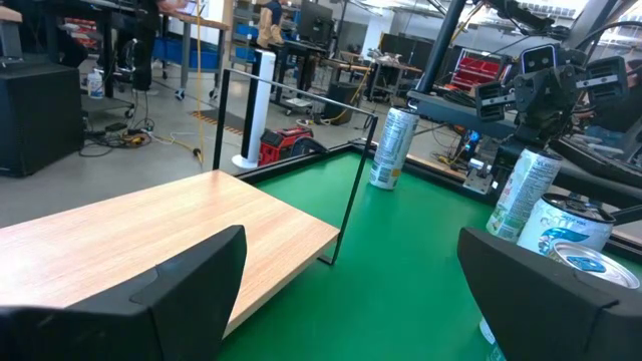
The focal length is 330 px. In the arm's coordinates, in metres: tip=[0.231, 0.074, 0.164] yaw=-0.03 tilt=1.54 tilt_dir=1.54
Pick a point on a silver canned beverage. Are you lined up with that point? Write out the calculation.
Silver canned beverage: at (567, 220)
Going straight down, the gripper lands: below the image
Gap right in the image ≈ 0.204 m
Gap up in the image ≈ 0.146 m
Image right, in the arm's axes = (cos(yaw), sin(yaw)) = (cos(-0.03), sin(-0.03)) = (1.000, -0.030)
Image up, in the arm's axes = (-sin(yaw), cos(yaw)) = (0.030, 1.000)
Move = gap right × image right + gap up × image up = 0.204 × (1.000, -0.030) + 0.146 × (0.030, 1.000) = (0.208, 0.140) m
Target = tip + move = (0.231, 0.074) + (0.208, 0.140) = (0.439, 0.214) m
Length of the move = √(0.208² + 0.140²) = 0.251 m
Lined up (within 0.02 m)? 0.251 ≥ 0.02, so no
